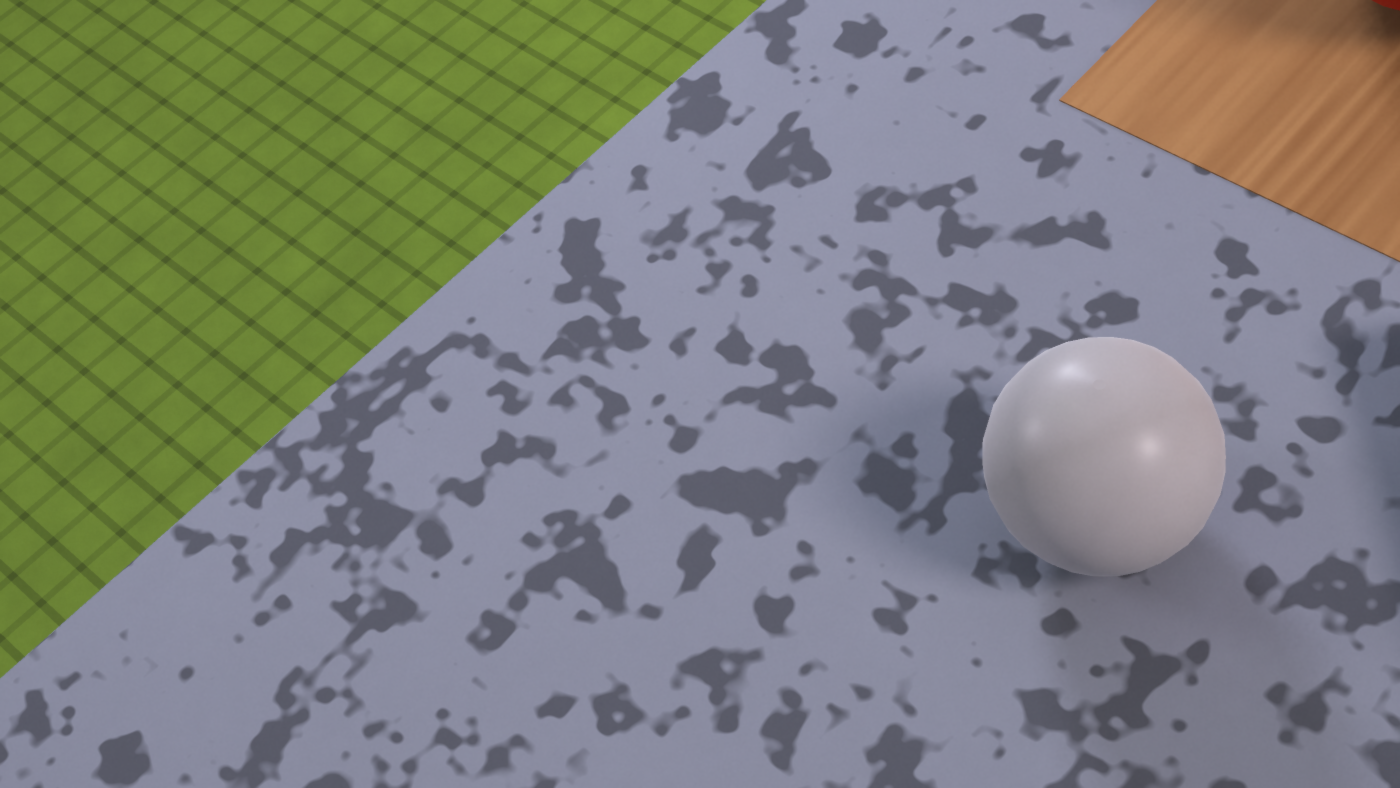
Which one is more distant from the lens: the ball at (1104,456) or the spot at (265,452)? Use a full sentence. Between the ball at (1104,456) and the spot at (265,452), the more distant from the lens is the spot at (265,452).
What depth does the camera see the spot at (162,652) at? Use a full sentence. Measured from the camera, the spot at (162,652) is 38.8 centimetres away.
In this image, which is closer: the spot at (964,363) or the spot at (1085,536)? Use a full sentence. Looking at the spot at (964,363) and the spot at (1085,536), what sits nearer the lens is the spot at (1085,536).
